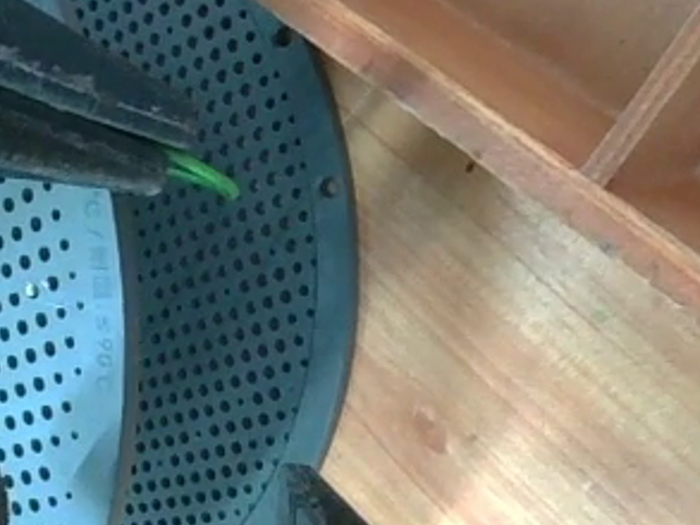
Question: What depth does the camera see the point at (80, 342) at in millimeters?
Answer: 149 mm

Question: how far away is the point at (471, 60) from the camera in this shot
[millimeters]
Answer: 152 mm

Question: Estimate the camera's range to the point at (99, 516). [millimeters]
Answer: 148 mm

